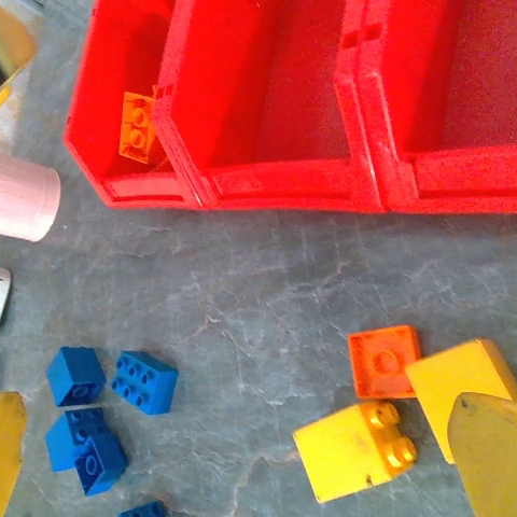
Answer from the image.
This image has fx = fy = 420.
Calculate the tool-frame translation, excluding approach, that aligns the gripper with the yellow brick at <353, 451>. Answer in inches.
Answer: Move the gripper 2.0 inches to the right and 3.4 inches down.
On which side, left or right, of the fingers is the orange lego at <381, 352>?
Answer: The answer is right.
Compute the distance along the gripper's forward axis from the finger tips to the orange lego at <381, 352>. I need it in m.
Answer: Looks like 0.094 meters.
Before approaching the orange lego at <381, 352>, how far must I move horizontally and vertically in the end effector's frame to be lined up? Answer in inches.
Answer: The in-plane displacement from the gripper axis to the orange lego at <381, 352> amounts to 2.8 inches to the right and 2.3 inches down.
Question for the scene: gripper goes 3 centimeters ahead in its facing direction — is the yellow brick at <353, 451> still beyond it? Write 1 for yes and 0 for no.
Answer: 1
